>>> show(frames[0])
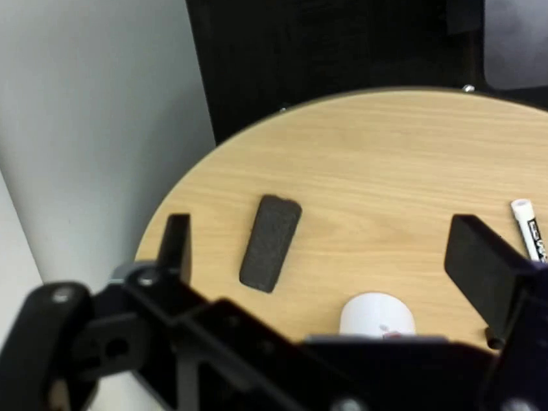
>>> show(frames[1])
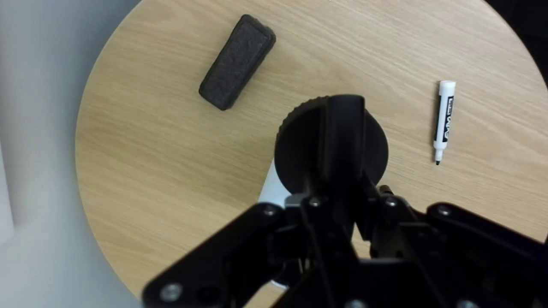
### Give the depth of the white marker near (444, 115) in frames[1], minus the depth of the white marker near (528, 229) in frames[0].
-8.8 cm

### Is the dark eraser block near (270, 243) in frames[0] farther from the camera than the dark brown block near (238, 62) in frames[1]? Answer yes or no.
yes

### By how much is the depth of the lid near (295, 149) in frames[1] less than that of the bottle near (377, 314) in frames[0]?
37.8 cm

